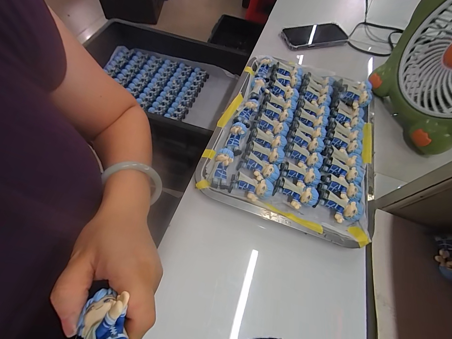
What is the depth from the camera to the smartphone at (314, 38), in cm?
53.4
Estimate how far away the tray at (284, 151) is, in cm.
35.3
